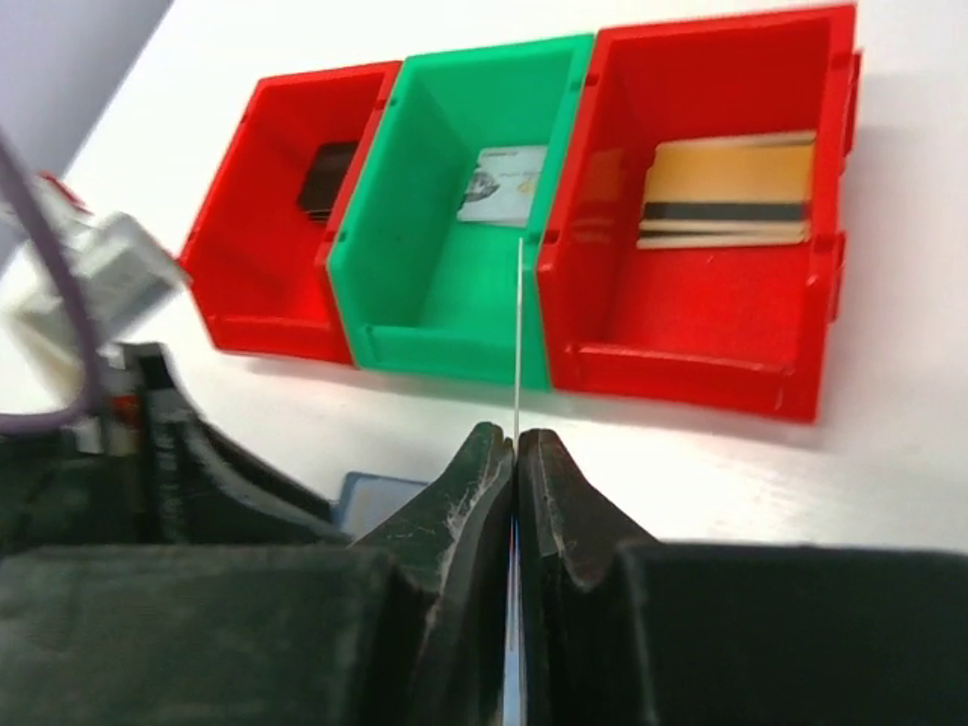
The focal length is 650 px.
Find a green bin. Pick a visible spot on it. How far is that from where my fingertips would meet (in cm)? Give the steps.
Where the fingertips would meet: at (514, 440), depth: about 14.9 cm
Green bin: at (425, 273), depth: about 39.4 cm
Ahead = object depth - fingertip depth = 39.4 - 14.9 = 24.5 cm
Right of the fingertips: about -5.8 cm
Down from the fingertips: about -7.1 cm
Distance = sqrt(ahead^2 + right^2 + down^2) = sqrt(24.5^2 + (-5.8)^2 + (-7.1)^2) = 26.2 cm
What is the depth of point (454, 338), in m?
0.327
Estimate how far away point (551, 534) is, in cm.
8.3
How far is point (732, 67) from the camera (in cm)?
31.4
